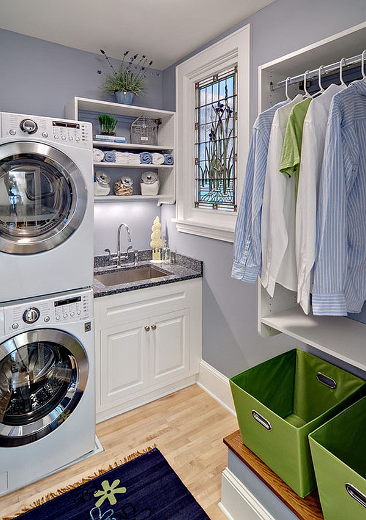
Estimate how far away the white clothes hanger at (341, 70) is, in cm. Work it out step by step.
Endpoints: (342, 58), (342, 86)
Actual size ≈ 10.0 cm
Apparent size = 86 − 58 = 28 px
Focal length ≈ 350 px
Depth = focal length × actual size / apparent size = 350 × 10.0 / 28 = 125.0 cm
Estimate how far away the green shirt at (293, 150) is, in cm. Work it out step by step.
Endpoints: (310, 98), (295, 202)
Actual size ≈ 39.5 cm
Apparent size = √((310 − 295)² + (202 − 98)²) = 105 px
Depth = focal length × actual size / apparent size = 350 × 39.5 / 105 = 131.7 cm
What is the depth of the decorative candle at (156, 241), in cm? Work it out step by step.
Endpoints: (156, 216), (156, 261)
Actual size ≈ 38.1 cm
Apparent size = 261 − 216 = 45 px
Depth = focal length × actual size / apparent size = 350 × 38.1 / 45 = 296.3 cm
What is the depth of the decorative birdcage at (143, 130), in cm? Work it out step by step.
Endpoints: (143, 115), (143, 144)
Actual size ≈ 23.9 cm
Apparent size = 144 − 115 = 29 px
Depth = focal length × actual size / apparent size = 350 × 23.9 / 29 = 288.4 cm
